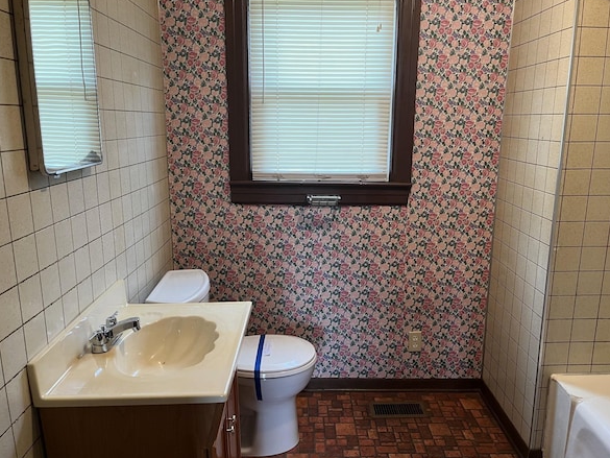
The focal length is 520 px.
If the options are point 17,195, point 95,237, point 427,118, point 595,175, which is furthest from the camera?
point 427,118

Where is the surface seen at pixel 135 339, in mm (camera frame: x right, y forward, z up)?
(-574, 1761, -374)

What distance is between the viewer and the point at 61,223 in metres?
1.49

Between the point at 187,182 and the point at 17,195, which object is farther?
the point at 187,182

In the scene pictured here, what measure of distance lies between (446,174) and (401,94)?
0.47 m

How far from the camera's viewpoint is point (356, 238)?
271 cm

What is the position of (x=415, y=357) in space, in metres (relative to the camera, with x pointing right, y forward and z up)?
(0.61, 2.85, -0.71)

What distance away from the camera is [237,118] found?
2.59 m

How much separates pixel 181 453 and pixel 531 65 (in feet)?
6.82

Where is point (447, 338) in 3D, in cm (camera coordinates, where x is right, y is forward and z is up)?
(78, 282, -60)

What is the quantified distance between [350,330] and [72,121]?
5.91ft

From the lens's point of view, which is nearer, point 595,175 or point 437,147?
point 595,175

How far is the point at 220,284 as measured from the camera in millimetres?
2768

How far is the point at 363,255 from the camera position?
2.73 meters

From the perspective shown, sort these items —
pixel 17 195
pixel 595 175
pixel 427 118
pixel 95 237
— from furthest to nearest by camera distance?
pixel 427 118
pixel 595 175
pixel 95 237
pixel 17 195

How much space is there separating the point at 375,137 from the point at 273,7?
0.79m

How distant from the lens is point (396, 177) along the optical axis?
2639mm

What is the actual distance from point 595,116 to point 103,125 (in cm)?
183

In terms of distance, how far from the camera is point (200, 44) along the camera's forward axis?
254 cm

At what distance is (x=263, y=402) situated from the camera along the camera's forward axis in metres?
2.30

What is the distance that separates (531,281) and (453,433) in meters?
0.85

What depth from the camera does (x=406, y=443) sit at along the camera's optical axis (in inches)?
95.5

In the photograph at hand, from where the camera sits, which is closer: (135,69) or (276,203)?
(135,69)
